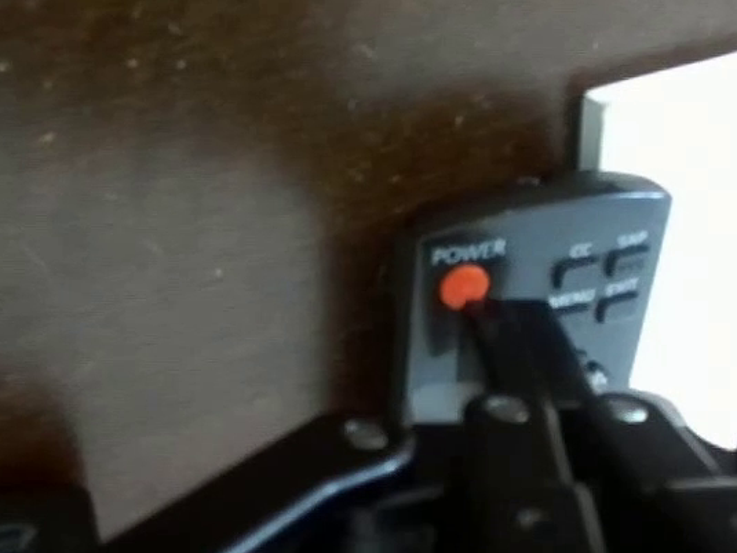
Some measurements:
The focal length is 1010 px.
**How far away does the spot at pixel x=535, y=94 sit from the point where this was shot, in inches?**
7.3 inches.

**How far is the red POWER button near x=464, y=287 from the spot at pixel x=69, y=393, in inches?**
2.9 inches.

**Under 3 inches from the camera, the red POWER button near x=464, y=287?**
Nope.

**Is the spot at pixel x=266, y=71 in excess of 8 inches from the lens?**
Nope.

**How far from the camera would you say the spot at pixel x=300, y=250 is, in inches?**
7.3 inches.

